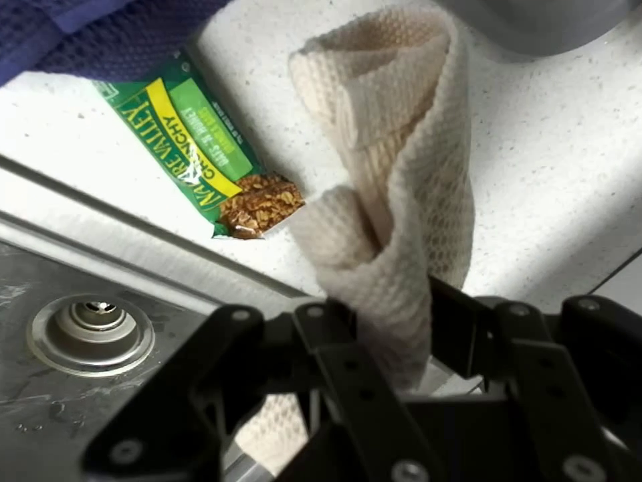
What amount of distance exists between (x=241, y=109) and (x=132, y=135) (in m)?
0.055

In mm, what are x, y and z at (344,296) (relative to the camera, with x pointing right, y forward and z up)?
(6, 133, -15)

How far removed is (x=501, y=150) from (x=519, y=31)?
7.4cm

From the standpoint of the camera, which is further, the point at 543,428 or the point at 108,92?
the point at 108,92

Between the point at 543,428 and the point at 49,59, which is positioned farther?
the point at 49,59

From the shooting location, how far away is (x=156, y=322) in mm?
490

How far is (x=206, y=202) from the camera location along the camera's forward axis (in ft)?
0.786

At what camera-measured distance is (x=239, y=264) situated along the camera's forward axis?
29.9 cm

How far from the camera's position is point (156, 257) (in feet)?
0.916

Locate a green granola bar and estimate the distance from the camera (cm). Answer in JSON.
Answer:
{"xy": [182, 144], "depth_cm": 22.2}

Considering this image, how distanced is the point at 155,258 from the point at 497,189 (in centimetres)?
21.3

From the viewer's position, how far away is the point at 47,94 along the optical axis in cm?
21.3

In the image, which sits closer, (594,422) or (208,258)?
(594,422)

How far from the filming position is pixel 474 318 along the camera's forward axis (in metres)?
0.133

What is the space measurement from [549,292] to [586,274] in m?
0.030

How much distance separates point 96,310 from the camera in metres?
0.497

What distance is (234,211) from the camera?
252 millimetres

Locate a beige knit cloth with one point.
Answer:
(434, 194)

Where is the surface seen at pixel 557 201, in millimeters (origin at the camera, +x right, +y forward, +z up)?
(154, 330, 26)
